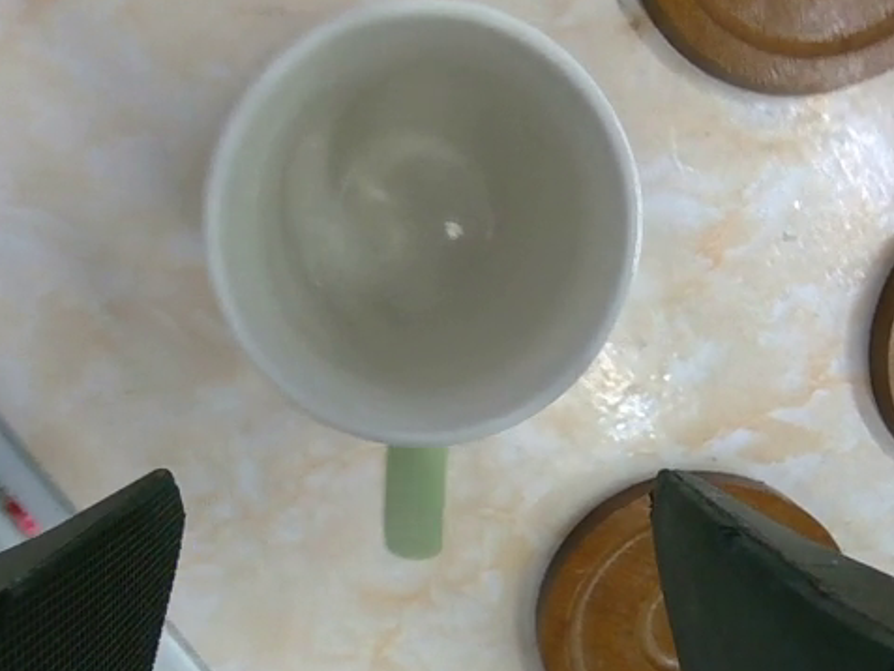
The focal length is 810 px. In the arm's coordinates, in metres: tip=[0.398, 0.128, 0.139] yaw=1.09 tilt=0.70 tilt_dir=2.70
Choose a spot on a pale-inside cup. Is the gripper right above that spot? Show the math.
Pale-inside cup: pixel (422, 205)
Going straight down, the gripper lands at: (428, 383)
Offset right in the image ≈ -0.003 m
Offset up in the image ≈ 0.058 m
Image right, in the arm's axes = (cos(yaw), sin(yaw)) = (cos(1.09), sin(1.09)) = (0.462, 0.887)
Image up, in the arm's axes = (-sin(yaw), cos(yaw)) = (-0.887, 0.462)
Move = offset right × image right + offset up × image up = -0.003 × (0.462, 0.887) + 0.058 × (-0.887, 0.462) = (-0.053, 0.024) m
Target = tip + move = (0.398, 0.128) + (-0.053, 0.024) = (0.345, 0.152) m
Length of the move = √((-0.053)² + 0.024²) = 0.058 m
Lined up (within 0.02 m)? 0.058 ≥ 0.02, so no
